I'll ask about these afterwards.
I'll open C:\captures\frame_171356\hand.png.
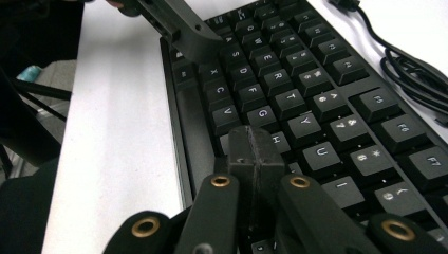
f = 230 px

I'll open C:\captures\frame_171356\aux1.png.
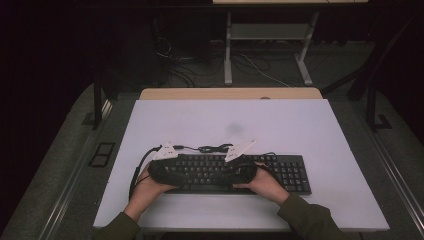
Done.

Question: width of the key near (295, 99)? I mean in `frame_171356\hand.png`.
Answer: around 1.6 centimeters

